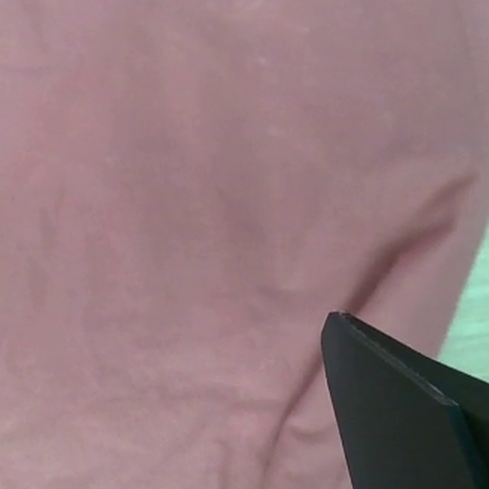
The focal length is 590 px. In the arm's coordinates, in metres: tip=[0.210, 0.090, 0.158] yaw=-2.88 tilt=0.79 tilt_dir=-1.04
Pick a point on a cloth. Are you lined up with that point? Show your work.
Cloth: at (164, 131)
Going straight down, the gripper lands at: (231, 259)
Error right in the image ≈ -0.034 m
Error up in the image ≈ 0.063 m
Image right, in the arm's axes = (cos(yaw), sin(yaw)) = (cos(-2.88), sin(-2.88)) = (-0.966, -0.259)
Image up, in the arm's axes = (-sin(yaw), cos(yaw)) = (0.259, -0.966)
Move = error right · image right + error up · image up = -0.034 · (-0.966, -0.259) + 0.063 · (0.259, -0.966) = (0.049, -0.052) m
Goal = tip + move = (0.210, 0.090) + (0.049, -0.052) = (0.259, 0.038) m
Length of the move = √(0.049² + (-0.052)²) = 0.071 m
Lined up (within 0.02 m)? 0.071 ≥ 0.02, so no
